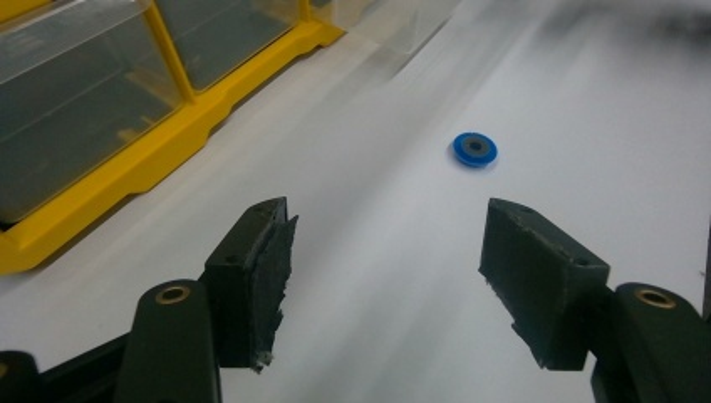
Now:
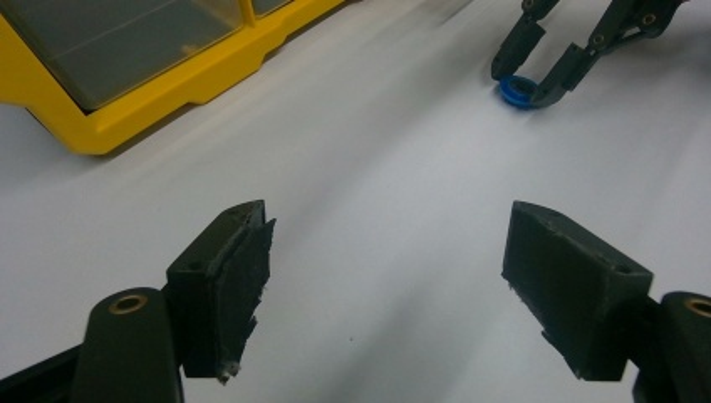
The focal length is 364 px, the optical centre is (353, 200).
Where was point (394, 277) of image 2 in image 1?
[365, 380]
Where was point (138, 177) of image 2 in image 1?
[75, 288]
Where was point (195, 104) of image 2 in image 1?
[136, 194]
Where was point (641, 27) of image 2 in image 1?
moved
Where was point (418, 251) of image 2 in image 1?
[388, 344]
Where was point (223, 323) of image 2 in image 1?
on the gripper
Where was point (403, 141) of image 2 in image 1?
[362, 216]
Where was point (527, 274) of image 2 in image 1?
on the gripper
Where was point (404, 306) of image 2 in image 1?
out of view
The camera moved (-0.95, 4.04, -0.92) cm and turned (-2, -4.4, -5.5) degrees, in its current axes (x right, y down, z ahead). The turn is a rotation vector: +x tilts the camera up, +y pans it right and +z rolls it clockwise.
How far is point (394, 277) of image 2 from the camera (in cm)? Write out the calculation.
Match in image 1: (365, 380)
Lens distortion: small
With the camera's turn undone = (365, 380) rotated by (2, 4.4, 5.5) degrees = (376, 367)
Disparity in y = 367 - 277 = 90 px
Pixels from centre = 367 - 200 = 167 px
Depth = (focal length · move down - pixels from centre · move ahead) / disparity = (364 · 4.04 - 167 · (-0.92)) / 90 = (1470.56 - (-153.64)) / 90 = 1624.2 / 90 = 18.0 cm
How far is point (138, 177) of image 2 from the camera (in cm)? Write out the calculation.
Match in image 1: (75, 288)
Lens distortion: small
With the camera's turn undone = (75, 288) rotated by (2, 4.4, 5.5) degrees = (112, 246)
Disparity in y = 246 - 177 = 69 px
Pixels from centre = 246 - 200 = 46 px
Depth = (focal length · move down - pixels from centre · move ahead) / disparity = (364 · 4.04 - 46 · (-0.92)) / 69 = (1470.56 - (-42.32)) / 69 = 1512.88 / 69 = 21.9 cm
